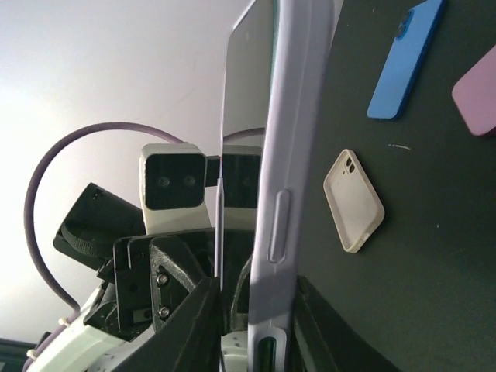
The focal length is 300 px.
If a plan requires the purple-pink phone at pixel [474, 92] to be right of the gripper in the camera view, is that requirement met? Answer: Yes.
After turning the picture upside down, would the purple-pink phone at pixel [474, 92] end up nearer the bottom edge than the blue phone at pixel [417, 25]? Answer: No.
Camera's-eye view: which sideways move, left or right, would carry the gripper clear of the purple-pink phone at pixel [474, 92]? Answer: Left.
